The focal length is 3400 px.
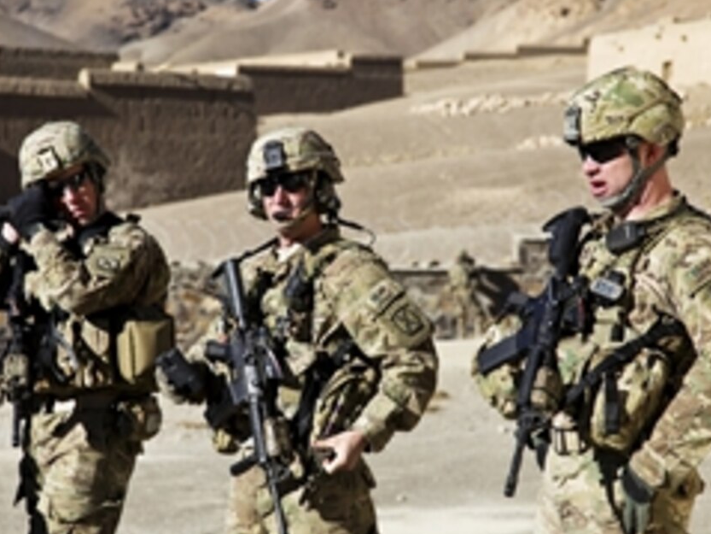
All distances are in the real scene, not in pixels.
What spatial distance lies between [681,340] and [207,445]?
50.3 ft

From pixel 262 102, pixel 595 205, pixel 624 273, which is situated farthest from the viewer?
pixel 262 102

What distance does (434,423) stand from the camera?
23.9 m

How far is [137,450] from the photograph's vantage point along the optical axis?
33.3ft

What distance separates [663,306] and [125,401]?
9.31ft

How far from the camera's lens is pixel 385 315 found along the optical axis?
8.30 m

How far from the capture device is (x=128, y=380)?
31.8ft

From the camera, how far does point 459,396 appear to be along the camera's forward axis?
83.7 ft

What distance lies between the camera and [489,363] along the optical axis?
7.83m

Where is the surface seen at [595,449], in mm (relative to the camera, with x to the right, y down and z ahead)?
(535, 407, 7594)

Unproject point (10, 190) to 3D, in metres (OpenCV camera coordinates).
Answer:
(-5.01, -1.10, 49.36)

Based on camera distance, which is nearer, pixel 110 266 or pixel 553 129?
pixel 110 266

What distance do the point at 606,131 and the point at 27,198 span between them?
245 centimetres

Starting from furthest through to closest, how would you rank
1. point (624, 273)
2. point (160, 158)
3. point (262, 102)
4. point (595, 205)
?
point (262, 102) → point (160, 158) → point (595, 205) → point (624, 273)

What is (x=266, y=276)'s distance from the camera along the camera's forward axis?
862cm

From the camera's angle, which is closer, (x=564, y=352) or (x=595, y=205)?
(x=564, y=352)

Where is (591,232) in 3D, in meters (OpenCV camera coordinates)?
(0.55, -0.08, 7.88)

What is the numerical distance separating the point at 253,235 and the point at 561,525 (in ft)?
118

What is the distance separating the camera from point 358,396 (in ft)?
27.5

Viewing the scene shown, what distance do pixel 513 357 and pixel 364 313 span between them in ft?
2.28

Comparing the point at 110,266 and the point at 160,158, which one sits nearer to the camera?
the point at 110,266

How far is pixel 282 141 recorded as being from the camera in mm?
8531

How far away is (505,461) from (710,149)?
27.7 m
